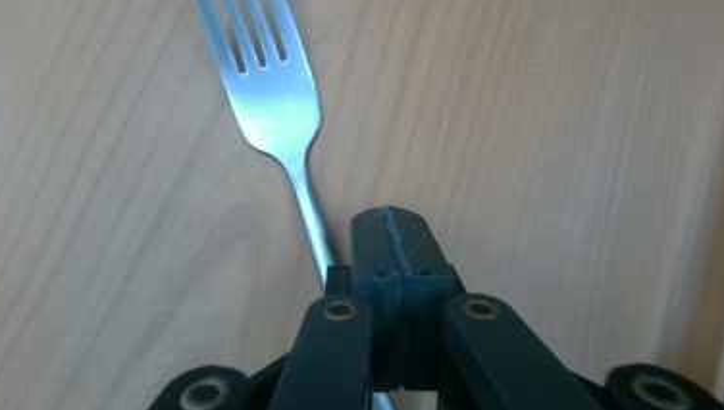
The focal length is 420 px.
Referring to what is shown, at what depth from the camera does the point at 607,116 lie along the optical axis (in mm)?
123

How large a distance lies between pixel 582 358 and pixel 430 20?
10.5 centimetres

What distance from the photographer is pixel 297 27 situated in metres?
0.123

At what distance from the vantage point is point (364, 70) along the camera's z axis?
0.403 ft

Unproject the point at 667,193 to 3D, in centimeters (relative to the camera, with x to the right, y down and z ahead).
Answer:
(8.7, -0.3, 12.0)

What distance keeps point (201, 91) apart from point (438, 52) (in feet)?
0.230

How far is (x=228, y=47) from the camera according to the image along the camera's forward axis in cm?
12.0

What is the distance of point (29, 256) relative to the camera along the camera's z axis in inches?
4.39

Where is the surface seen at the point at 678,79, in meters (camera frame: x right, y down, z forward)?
(0.093, -0.037, 0.126)

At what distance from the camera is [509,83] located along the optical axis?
12.4cm

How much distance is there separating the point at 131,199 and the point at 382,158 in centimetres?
7.1

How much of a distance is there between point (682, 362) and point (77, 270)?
0.166m

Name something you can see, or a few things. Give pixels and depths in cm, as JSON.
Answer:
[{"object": "steel fork", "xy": [274, 99], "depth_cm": 11.9}]

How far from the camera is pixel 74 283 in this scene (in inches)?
4.37

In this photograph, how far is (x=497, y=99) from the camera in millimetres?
123
